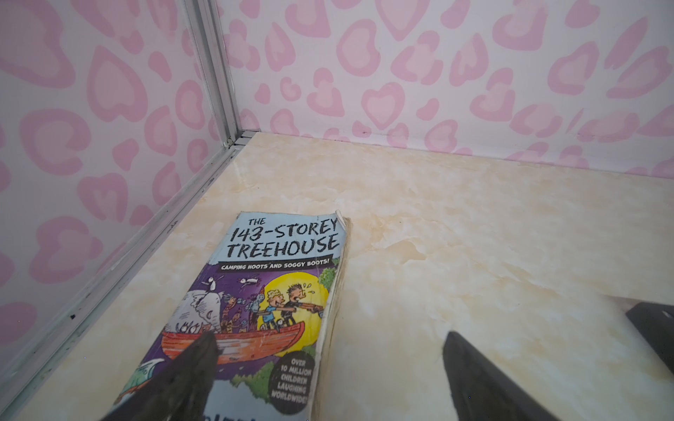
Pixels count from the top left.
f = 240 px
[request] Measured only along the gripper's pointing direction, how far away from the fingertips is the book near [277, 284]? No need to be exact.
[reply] Approx. 9 cm
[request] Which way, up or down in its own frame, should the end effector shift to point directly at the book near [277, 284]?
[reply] Down
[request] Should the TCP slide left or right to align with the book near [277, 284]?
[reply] Left
